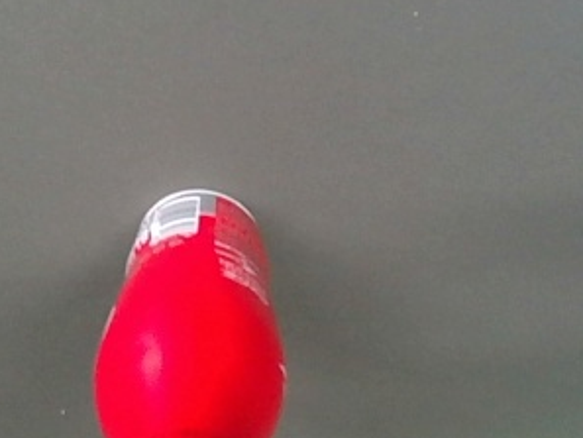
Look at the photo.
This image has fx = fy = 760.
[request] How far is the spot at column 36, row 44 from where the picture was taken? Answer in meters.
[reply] 0.275 m
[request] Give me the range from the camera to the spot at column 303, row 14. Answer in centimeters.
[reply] 28.4 cm
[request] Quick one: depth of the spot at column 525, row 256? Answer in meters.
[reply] 0.325 m
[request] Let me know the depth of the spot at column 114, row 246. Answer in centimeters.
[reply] 30.1 cm
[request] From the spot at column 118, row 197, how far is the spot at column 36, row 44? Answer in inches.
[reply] 2.6 in
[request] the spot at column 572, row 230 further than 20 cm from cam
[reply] Yes
